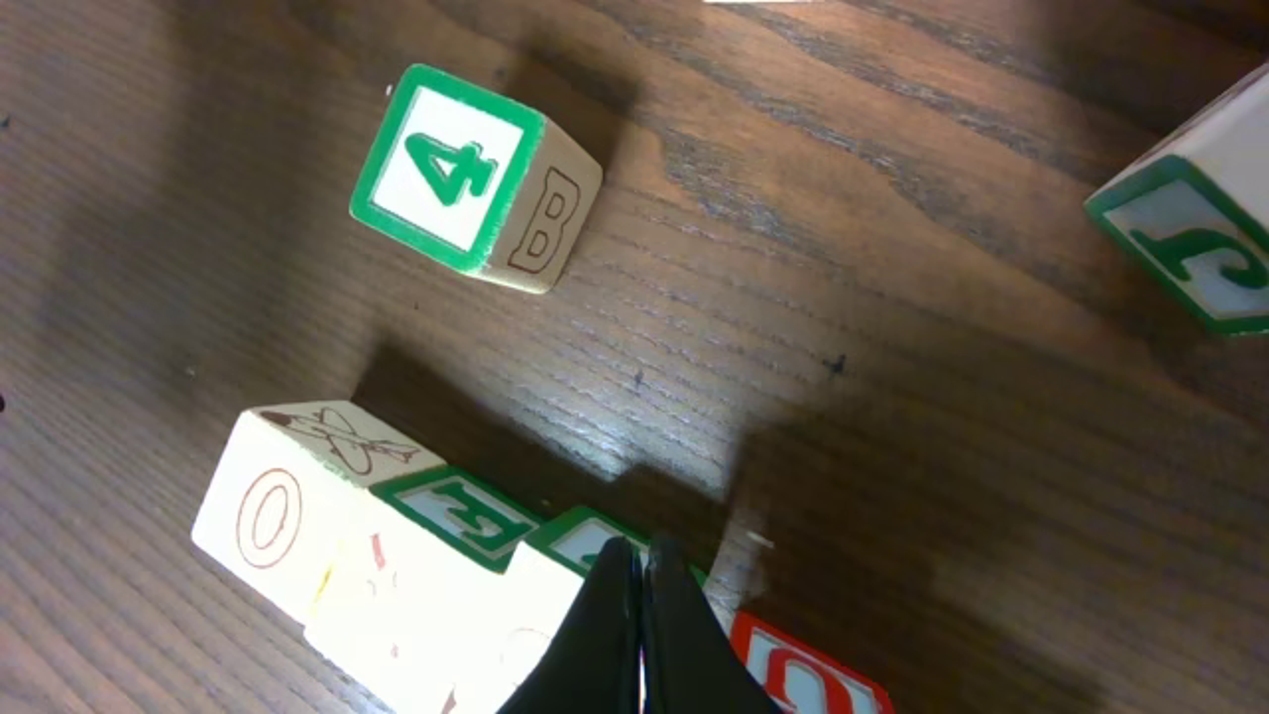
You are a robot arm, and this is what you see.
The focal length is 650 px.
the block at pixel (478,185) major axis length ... 40 mm.
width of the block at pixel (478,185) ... 29 mm.
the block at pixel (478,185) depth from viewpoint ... 106 mm.
